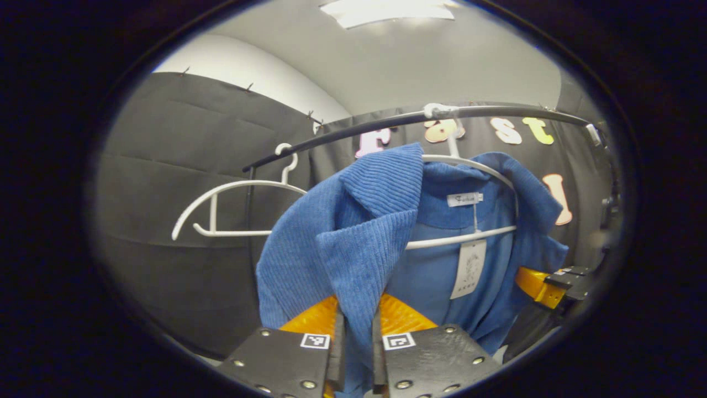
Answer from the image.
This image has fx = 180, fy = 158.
the black rail at <386, 121> vs pixel <412, 88> farther: pixel <412, 88>
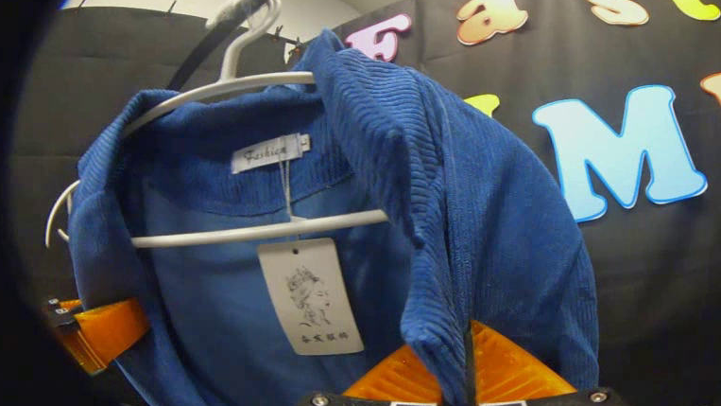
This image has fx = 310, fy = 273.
the tag at <310, 294> vs pixel <452, 399> farther: the tag at <310, 294>
